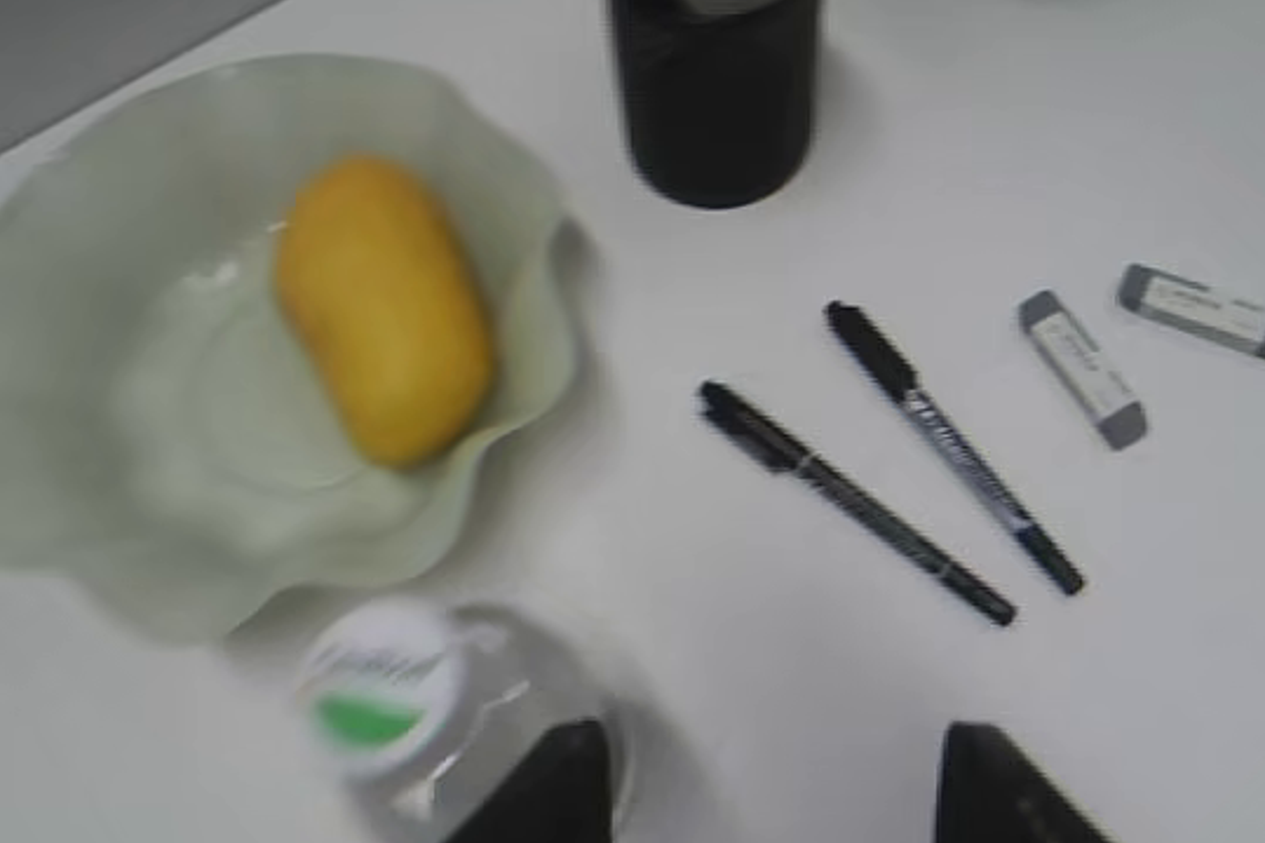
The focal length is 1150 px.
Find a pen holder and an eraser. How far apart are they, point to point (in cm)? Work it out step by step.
Pen holder: pixel (716, 88), depth ≈ 39.8 cm
Eraser: pixel (1052, 327), depth ≈ 42.4 cm
Difference across the image ≈ 14.5 cm
Depth difference = 42.4 − 39.8 = 2.6 cm
Straight-line distance = √(difference across the image² + depth difference²) = √(14.5² + 2.6²) = 14.7 cm
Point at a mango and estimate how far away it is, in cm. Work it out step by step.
Position in the image: (379, 294)
Edges: (316, 173), (457, 436)
Size in pixels = √((457 − 316)² + (436 − 173)²) = 298 px
True size ≈ 10.4 cm
Depth = focal length × true size / size in pixels = 1150 × 10.4 / 298 = 40.1 cm
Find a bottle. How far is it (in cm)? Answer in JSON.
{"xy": [425, 703], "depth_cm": 21.7}
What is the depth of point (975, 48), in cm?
47.7
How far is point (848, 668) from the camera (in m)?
0.386
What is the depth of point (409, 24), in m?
0.490
